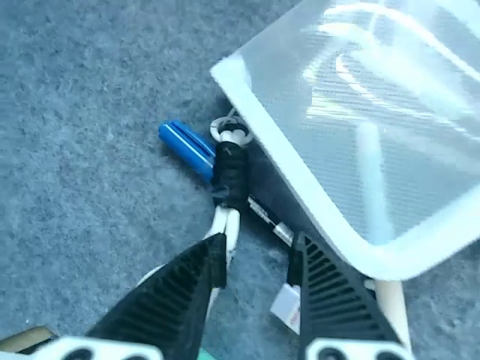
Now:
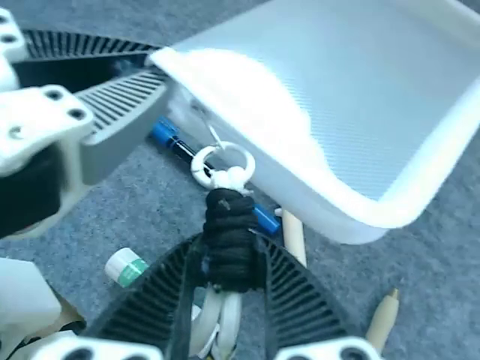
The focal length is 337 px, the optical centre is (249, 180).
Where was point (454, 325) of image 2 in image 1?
out of view
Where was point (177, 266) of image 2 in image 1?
on the gripper
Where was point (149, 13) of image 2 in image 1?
out of view
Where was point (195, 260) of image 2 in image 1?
on the gripper
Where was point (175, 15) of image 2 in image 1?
out of view
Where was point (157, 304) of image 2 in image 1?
on the gripper
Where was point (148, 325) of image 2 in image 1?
on the gripper
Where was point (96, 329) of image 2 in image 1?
on the gripper
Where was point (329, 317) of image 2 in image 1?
on the gripper
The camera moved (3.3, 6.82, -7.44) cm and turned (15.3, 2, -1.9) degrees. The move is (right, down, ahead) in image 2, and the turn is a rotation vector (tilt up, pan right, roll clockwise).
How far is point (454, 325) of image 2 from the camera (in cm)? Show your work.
Same point in image 1: out of view, so can't triangulate
Depth by eye ~ 18.8 cm
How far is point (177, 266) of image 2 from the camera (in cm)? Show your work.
Same point in image 1: it moves with the camera, so can't triangulate
Depth by eye ~ 10.3 cm
